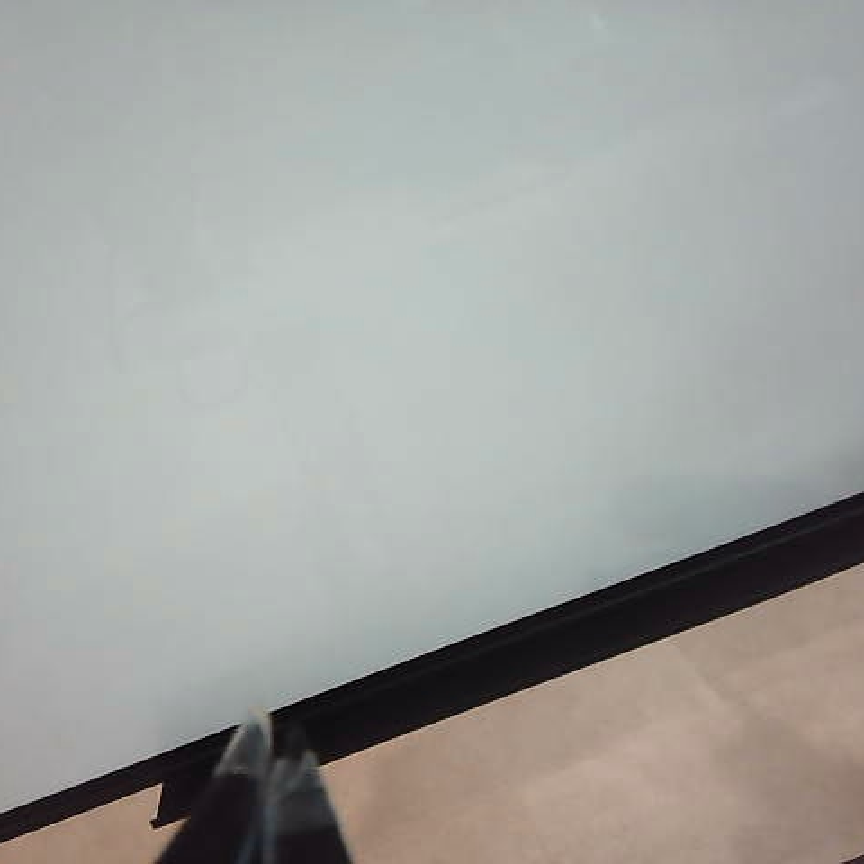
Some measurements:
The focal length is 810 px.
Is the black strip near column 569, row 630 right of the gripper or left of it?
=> The answer is right.
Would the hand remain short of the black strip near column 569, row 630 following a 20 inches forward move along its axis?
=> no
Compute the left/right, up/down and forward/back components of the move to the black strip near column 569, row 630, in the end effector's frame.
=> Shift 4.6 inches right, 8.0 inches down and 9.6 inches forward.
